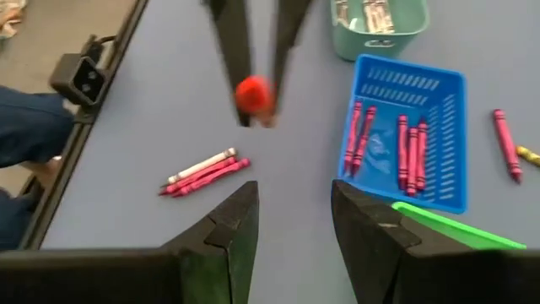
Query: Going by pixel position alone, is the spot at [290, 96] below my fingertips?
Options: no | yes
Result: no
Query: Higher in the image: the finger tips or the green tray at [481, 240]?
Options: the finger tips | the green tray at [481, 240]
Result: the finger tips
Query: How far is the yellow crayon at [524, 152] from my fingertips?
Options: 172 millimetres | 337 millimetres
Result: 337 millimetres
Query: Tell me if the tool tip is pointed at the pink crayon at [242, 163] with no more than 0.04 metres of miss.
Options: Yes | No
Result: No
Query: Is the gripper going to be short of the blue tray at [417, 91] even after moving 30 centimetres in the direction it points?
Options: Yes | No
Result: No
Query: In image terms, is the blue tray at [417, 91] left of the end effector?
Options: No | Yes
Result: No
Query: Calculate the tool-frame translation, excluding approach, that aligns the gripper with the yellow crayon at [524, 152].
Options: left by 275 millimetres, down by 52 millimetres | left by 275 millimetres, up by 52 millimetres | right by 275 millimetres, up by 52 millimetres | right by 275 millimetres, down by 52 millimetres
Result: right by 275 millimetres, down by 52 millimetres
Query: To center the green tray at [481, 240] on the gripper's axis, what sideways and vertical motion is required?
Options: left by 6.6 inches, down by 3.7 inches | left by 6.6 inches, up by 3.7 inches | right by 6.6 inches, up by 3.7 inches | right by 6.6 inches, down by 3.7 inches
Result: right by 6.6 inches, down by 3.7 inches
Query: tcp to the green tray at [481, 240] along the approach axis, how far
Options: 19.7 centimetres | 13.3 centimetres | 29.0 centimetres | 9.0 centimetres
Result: 9.0 centimetres
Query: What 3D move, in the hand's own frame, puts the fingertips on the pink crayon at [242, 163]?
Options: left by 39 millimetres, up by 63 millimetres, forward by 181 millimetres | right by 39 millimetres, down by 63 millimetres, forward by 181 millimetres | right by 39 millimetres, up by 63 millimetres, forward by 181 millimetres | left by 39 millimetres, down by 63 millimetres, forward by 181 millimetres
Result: left by 39 millimetres, down by 63 millimetres, forward by 181 millimetres
